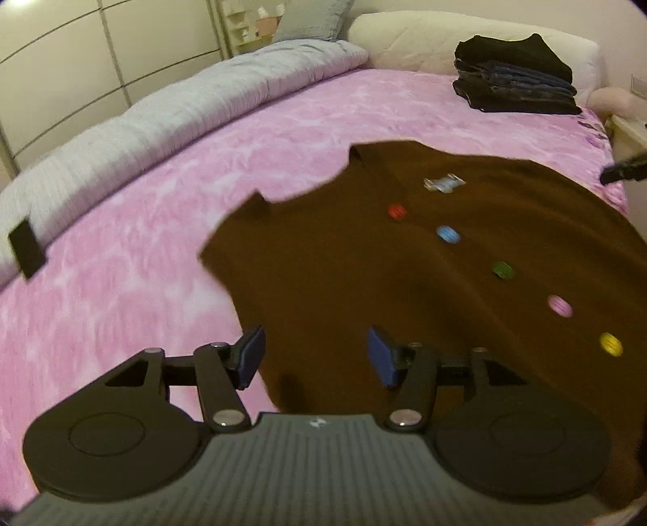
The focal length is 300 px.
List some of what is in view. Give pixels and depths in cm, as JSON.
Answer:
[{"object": "rolled grey quilt", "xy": [170, 121], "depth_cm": 64.7}, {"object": "grey pillow", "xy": [311, 20], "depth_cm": 100.4}, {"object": "cream padded headboard", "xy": [409, 41], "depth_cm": 91.7}, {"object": "pink bed", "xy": [141, 263], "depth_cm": 36.0}]

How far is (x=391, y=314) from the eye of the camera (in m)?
0.22

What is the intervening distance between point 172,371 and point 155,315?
24.2 centimetres

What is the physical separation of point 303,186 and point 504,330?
339mm

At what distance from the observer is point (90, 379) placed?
0.753ft

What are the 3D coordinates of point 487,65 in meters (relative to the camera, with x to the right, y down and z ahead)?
(0.410, -0.468, 0.537)

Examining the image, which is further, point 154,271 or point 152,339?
point 154,271

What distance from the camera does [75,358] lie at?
9.91 inches

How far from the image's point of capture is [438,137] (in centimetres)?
50.1

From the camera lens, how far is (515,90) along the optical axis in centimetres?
54.4

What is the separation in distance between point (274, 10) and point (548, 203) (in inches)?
72.86

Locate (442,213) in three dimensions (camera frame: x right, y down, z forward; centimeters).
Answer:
(13.3, -4.8, 30.2)

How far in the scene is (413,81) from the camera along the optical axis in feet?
2.77

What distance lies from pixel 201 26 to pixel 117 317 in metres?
2.22

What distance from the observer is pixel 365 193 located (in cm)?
37.4

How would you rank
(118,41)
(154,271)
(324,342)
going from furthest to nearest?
(118,41)
(154,271)
(324,342)

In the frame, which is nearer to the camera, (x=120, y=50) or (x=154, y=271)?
(x=154, y=271)

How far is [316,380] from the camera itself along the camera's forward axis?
0.19 metres
